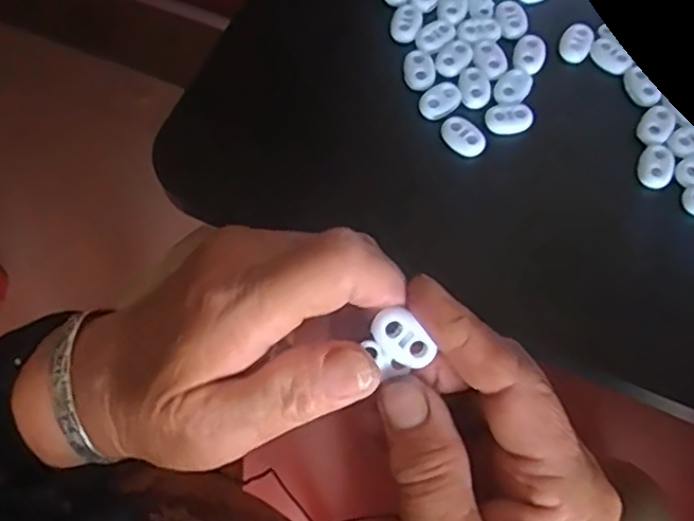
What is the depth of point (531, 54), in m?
0.338
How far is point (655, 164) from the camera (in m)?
0.315
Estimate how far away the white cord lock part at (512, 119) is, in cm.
32.7
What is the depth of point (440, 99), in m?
0.327
